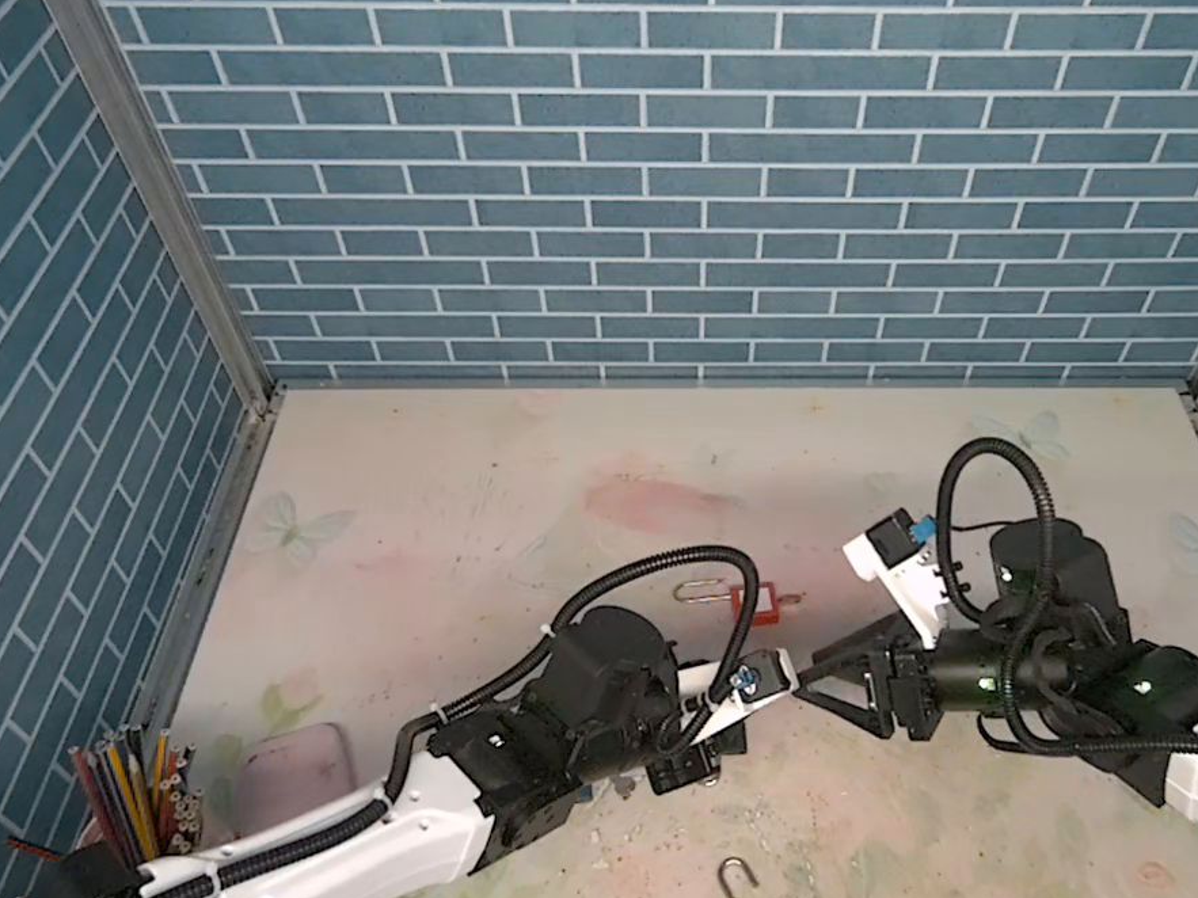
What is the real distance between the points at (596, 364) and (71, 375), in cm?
56.4
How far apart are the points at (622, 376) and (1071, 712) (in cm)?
79.4
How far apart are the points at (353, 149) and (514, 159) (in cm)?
16.3
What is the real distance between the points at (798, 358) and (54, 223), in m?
0.786
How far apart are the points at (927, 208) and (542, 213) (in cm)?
41.6
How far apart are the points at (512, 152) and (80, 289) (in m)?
0.423
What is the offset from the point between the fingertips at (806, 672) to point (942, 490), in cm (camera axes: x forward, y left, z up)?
-9.2, -7.9, 13.7
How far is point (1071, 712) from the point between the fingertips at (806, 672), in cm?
20.7
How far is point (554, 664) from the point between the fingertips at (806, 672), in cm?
21.1
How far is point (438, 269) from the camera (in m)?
1.141
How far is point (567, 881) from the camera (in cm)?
85.8
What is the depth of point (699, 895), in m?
0.850
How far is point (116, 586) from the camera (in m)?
0.975
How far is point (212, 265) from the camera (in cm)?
111.3
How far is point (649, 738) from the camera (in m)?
0.693
